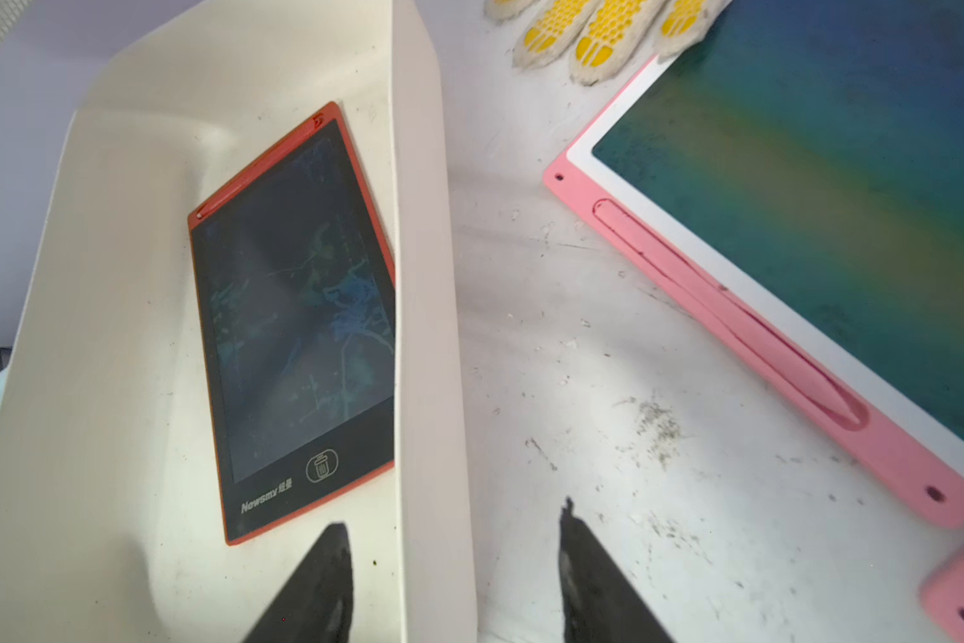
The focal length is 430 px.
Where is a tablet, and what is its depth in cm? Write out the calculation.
Pixel: (292, 261)
Opposite edges: (278, 142), (321, 502)
Size in the image = sqrt((321 - 278)^2 + (502 - 142)^2) = 363 px
Physical size ≈ 21.6 cm
Distance = focal length * physical size / size in the image = 430 * 21.6 / 363 = 25.6 cm
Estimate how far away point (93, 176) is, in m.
0.277
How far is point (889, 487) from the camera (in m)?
0.145
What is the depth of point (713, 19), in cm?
20.4
